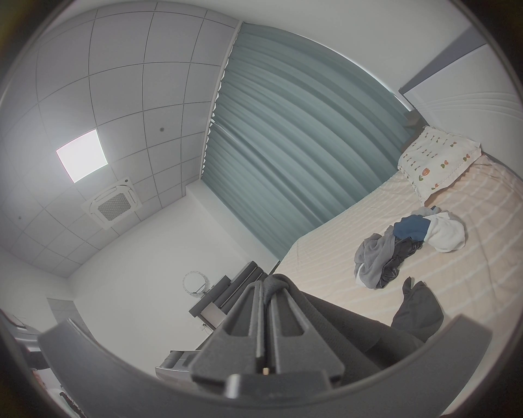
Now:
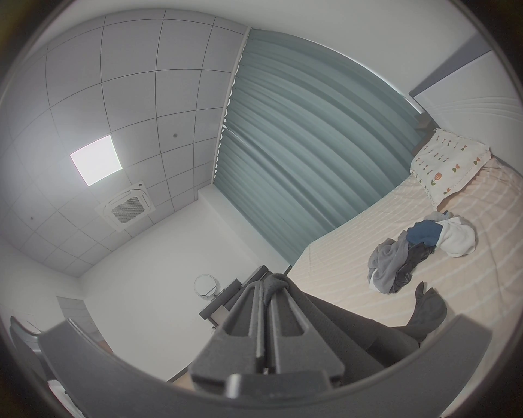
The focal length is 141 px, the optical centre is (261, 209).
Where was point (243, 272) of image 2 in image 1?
[232, 268]
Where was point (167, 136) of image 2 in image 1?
[154, 130]
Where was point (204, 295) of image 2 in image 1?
[194, 293]
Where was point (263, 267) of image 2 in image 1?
[252, 263]
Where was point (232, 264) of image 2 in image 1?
[220, 260]
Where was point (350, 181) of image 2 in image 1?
[338, 177]
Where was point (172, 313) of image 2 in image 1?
[162, 312]
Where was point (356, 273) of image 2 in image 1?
[343, 268]
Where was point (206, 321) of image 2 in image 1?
[196, 318]
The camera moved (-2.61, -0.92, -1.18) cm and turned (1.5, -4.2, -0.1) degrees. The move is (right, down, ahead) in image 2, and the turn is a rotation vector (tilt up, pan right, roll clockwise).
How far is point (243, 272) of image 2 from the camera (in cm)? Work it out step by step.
Same point in image 1: (232, 268)
Lens distortion: small
Without the rotation = (232, 268) rotated by (-1.5, 4.2, 0.1) degrees = (242, 272)
Shift in x = 242 - 243 = -1 px, too small to triangulate
Depth ≈ 305.1 cm
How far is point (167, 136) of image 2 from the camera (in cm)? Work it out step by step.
Same point in image 1: (154, 130)
Lens distortion: too large to triangulate
Depth ≈ 171.0 cm
